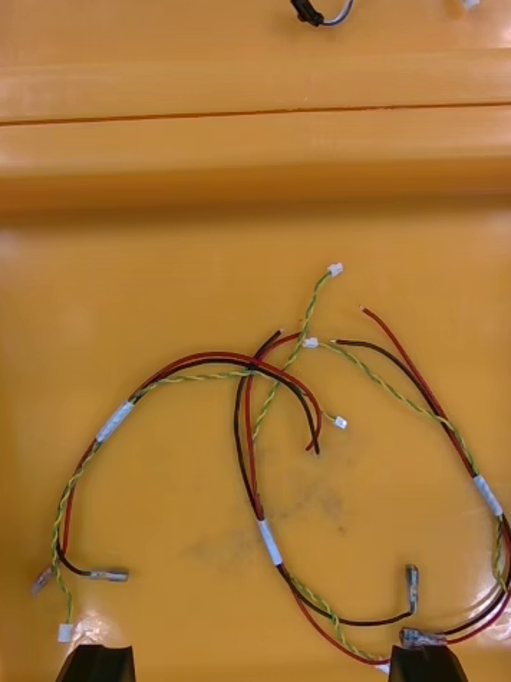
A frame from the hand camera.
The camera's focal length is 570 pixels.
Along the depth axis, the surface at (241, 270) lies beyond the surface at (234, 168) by 2.6 inches.
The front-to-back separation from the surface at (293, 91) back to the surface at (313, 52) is 2.3 inches.
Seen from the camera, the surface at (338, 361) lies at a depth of 9.9 inches.
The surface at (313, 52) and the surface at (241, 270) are 3.5 inches apart.
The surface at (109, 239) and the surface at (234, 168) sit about 3.3 inches from each other.
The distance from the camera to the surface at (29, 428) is 10.0 inches.
